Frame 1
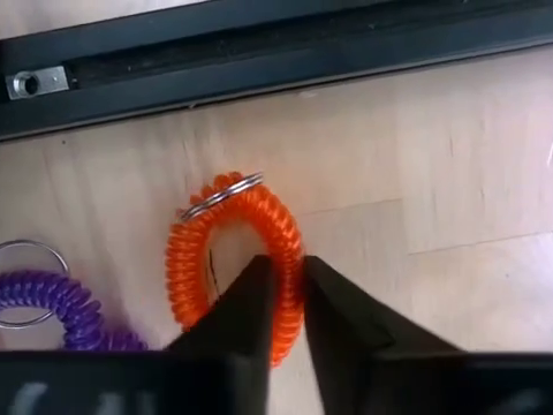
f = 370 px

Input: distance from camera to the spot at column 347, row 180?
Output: 10.6 cm
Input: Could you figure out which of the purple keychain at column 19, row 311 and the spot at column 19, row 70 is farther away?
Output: the purple keychain at column 19, row 311
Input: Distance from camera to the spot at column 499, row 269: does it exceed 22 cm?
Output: no
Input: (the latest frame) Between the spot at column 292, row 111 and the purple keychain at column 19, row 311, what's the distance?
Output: 10.0 cm
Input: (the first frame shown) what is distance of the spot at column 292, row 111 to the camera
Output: 10.3 cm
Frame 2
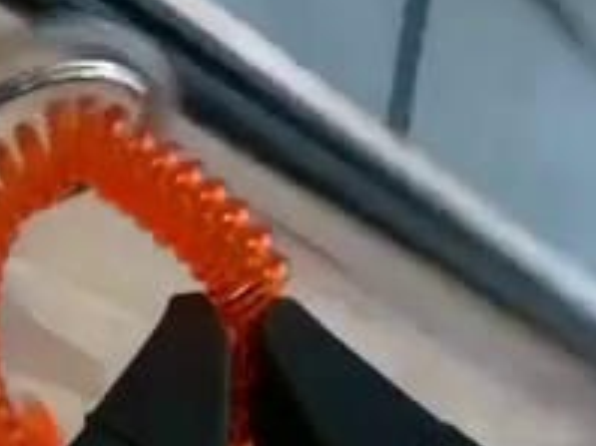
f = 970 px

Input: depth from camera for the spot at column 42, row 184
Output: 11.0 cm
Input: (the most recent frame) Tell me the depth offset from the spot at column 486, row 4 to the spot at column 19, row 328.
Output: -179.5 cm
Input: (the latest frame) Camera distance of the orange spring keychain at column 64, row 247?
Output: 28.0 cm
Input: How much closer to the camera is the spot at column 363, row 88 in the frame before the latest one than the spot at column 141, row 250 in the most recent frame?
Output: 20.0 cm
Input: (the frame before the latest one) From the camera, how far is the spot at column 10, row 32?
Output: 9.5 cm
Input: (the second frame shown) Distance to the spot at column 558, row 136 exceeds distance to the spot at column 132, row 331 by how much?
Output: 191.6 cm
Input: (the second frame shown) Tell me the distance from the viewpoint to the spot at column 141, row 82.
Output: 30.3 cm
